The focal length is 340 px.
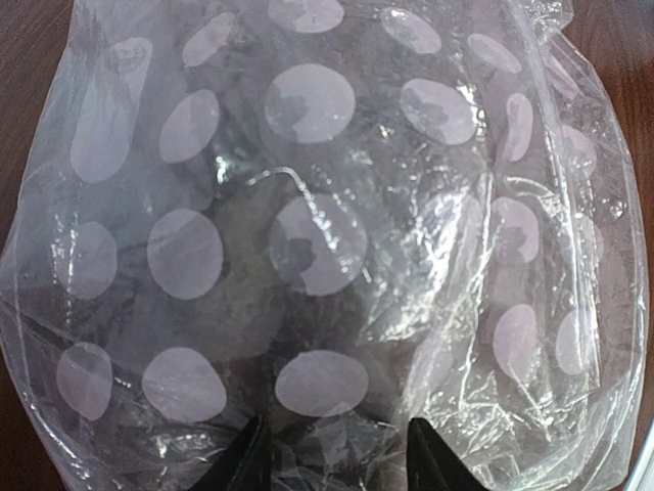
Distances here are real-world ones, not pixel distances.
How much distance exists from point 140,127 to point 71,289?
0.061 metres

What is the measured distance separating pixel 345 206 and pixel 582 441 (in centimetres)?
13.9

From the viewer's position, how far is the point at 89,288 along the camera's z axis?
0.093 meters

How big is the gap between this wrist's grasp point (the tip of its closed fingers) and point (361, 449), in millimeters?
9

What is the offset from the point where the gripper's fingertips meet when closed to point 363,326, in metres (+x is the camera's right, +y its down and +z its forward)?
(0.007, -0.033, 0.002)

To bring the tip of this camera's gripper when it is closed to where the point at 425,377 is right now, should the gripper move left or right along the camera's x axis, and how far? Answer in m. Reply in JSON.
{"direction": "right", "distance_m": 0.025}

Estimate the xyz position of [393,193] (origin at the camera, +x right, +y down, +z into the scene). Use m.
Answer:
(0.019, -0.020, 0.109)

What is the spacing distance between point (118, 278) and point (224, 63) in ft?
0.276

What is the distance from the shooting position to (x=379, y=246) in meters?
0.103

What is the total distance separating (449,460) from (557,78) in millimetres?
171

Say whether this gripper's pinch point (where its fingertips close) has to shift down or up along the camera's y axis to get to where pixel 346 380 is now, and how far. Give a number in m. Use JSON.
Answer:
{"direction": "up", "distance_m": 0.018}

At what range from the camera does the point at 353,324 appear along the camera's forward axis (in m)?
0.095

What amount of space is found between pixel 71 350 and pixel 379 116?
0.134m

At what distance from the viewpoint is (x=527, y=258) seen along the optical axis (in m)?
0.111

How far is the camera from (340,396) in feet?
0.296

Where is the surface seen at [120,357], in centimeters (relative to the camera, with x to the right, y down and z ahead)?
(-6.9, 3.2, 9.2)

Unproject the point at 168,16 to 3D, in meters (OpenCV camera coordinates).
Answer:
(-0.071, -0.101, 0.109)

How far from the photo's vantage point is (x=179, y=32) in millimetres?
109

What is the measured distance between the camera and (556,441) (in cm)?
10.4

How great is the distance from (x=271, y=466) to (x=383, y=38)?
156 millimetres

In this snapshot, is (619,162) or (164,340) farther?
(619,162)

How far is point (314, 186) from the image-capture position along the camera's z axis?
106 mm

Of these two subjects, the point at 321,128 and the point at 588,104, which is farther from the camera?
the point at 588,104

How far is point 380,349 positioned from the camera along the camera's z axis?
0.095 metres

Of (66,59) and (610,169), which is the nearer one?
(66,59)
